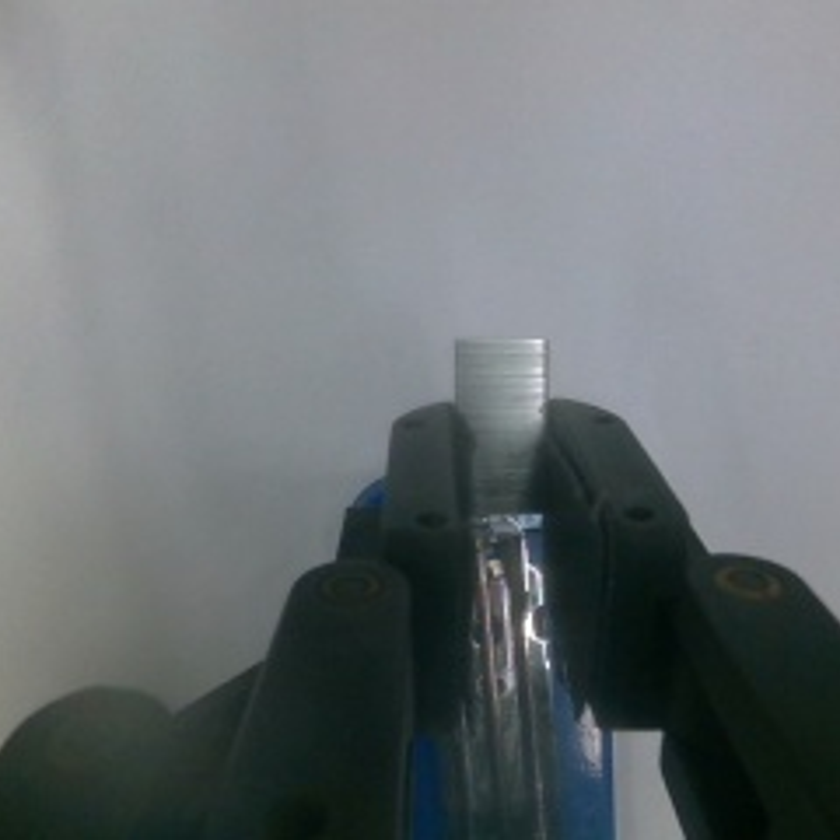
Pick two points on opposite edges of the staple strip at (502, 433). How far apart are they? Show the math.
Physical size ≈ 2.4 cm
Edges: (502, 341), (502, 512)
Size in the image = 512 - 341 = 171 px
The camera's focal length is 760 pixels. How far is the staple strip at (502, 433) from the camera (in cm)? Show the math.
Depth = focal length * physical size / size in the image = 760 * 2.4 / 171 = 10.7 cm
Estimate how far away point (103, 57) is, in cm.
18.0
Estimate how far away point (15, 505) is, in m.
0.181
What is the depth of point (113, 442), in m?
0.182
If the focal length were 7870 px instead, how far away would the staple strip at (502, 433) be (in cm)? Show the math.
Depth = focal length * physical size / size in the image = 7870 * 2.4 / 171 = 110.5 cm
